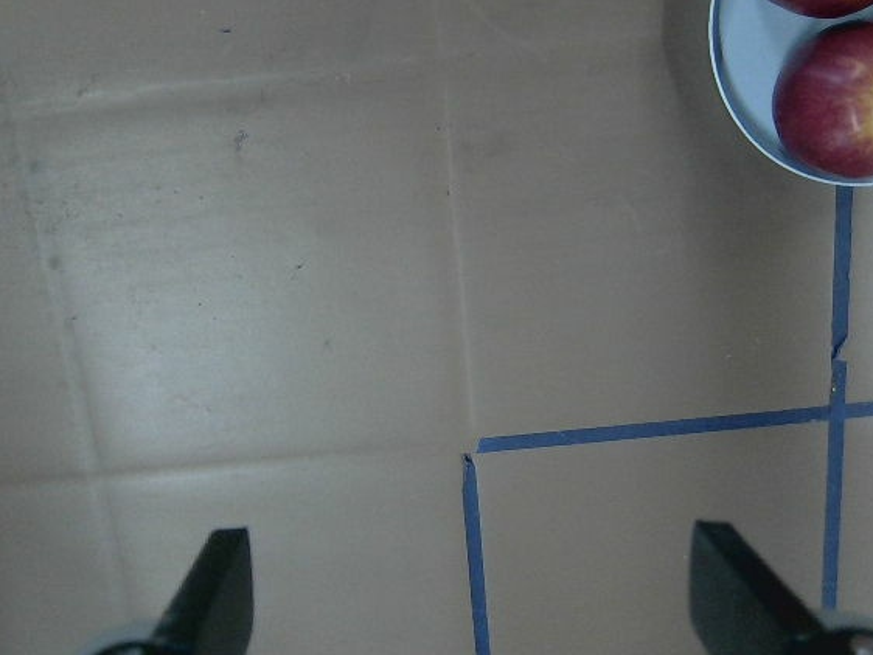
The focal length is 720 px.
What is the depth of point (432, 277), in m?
0.440
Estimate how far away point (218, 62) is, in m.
0.412
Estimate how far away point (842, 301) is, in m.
0.443
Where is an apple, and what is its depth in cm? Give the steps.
Pixel: (839, 97)
Edge pixels: (839, 25), (839, 176)
Span in the image = 176 - 25 = 151 px
True span ≈ 7.5 cm
Distance = focal length * true span / span in the image = 720 * 7.5 / 151 = 35.8 cm
